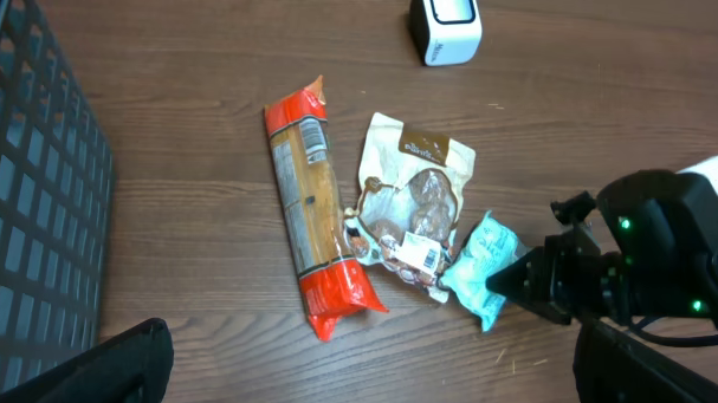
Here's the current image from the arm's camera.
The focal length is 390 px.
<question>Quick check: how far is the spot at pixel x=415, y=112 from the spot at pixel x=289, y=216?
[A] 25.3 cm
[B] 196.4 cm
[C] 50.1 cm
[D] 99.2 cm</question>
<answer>A</answer>
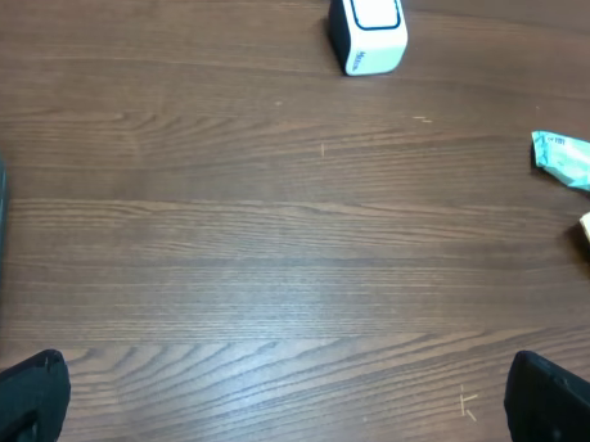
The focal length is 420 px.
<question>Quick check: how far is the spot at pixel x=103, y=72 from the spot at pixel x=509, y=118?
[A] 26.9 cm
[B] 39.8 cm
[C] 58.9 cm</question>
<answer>C</answer>
